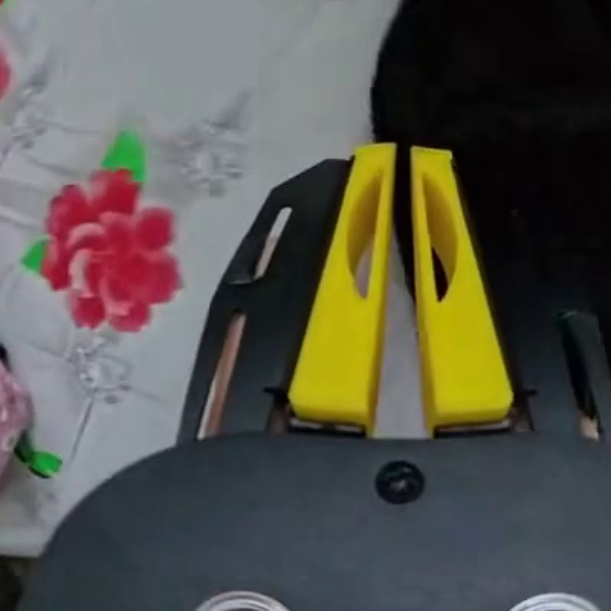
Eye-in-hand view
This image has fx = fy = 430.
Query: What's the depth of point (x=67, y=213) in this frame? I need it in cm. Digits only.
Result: 23.3
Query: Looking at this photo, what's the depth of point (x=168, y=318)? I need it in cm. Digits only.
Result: 23.4
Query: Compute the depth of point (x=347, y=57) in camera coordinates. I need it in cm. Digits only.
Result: 20.0
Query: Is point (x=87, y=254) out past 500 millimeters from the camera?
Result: no
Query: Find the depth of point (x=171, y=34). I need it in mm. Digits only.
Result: 206
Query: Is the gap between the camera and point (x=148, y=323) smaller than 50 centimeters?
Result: yes
